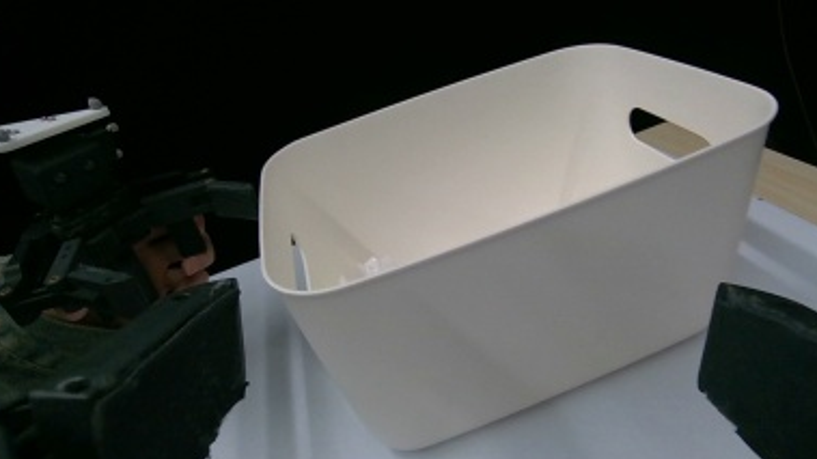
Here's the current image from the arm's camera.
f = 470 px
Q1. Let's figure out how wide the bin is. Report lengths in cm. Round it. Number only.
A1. 23

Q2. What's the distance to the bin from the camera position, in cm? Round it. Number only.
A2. 20

